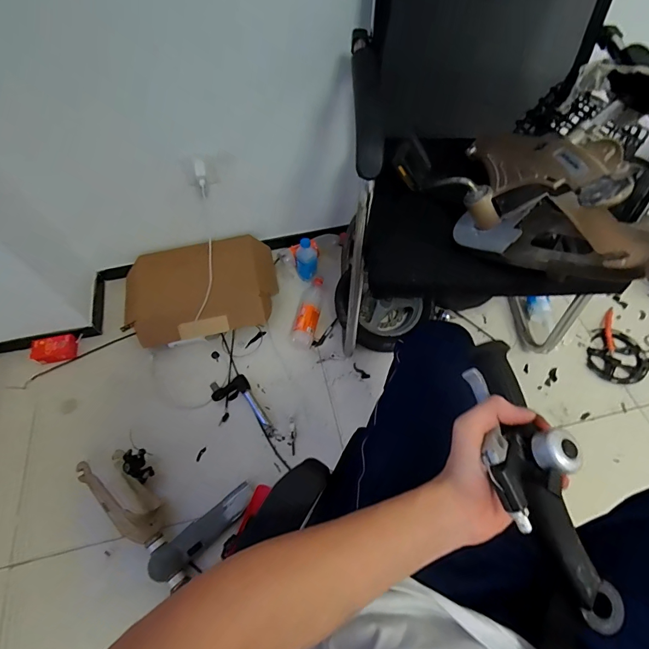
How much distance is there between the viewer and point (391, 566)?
0.285 m

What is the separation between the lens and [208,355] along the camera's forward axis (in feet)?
3.607

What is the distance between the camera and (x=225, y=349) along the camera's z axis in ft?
3.668

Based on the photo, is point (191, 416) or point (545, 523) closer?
point (545, 523)

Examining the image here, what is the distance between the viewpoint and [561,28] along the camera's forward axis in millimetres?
886

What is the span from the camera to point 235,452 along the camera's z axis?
0.971 metres

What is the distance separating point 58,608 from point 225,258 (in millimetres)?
894

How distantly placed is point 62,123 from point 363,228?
0.566 metres

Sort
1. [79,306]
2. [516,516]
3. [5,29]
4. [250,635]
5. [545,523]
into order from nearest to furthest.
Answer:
[250,635] < [516,516] < [545,523] < [5,29] < [79,306]

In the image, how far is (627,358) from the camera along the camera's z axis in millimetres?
1084

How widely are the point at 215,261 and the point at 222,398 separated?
0.368m

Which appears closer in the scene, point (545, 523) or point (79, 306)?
point (545, 523)

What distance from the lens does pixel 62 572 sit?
2.842 feet

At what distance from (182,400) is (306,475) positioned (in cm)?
77.8

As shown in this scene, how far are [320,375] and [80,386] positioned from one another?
68.1cm

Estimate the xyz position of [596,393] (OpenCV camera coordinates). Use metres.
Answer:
(0.747, 0.189, 1.047)

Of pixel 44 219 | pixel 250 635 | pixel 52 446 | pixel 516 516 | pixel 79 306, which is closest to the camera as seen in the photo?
pixel 250 635

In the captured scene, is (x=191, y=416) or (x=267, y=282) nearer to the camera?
(x=191, y=416)

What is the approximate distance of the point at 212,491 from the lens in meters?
0.920

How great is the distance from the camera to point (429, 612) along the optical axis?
33.8 cm

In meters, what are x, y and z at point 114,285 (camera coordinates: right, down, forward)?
(-0.694, -0.129, 1.261)

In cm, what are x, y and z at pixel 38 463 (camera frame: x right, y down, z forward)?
(-71.4, 34.7, 95.2)

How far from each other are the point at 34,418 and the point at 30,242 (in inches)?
19.37
